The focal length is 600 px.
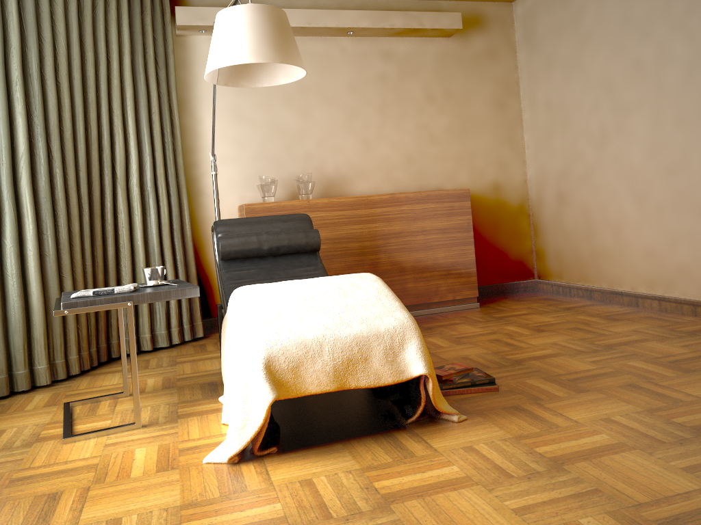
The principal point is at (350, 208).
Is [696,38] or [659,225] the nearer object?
[696,38]

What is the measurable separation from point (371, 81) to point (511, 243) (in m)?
1.79

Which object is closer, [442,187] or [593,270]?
[593,270]

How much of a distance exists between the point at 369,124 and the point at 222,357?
260cm

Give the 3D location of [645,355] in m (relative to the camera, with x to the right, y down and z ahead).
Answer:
(1.37, 0.69, 2.81)

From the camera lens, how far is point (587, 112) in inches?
173

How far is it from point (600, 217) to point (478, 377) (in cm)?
229

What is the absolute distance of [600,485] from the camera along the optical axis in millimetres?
1584

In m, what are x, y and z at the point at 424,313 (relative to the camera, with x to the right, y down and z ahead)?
(0.53, 0.76, 4.38)

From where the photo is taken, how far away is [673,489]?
1.53 m

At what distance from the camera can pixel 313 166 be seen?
4.63m

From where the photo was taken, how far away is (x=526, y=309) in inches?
169

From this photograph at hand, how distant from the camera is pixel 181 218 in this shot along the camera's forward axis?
4112 millimetres

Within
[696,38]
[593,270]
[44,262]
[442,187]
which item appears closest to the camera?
[44,262]

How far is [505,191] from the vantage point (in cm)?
510

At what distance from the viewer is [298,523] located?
4.95 ft

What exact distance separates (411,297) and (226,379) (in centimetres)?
221

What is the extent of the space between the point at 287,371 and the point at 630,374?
1.51m

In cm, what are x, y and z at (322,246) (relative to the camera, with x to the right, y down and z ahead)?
(-19, 26, 418)

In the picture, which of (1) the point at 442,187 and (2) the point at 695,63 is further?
(1) the point at 442,187

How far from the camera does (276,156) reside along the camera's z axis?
455 centimetres

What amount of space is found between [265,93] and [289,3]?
28.6 inches

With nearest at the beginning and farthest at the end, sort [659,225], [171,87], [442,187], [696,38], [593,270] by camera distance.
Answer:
[696,38]
[659,225]
[171,87]
[593,270]
[442,187]
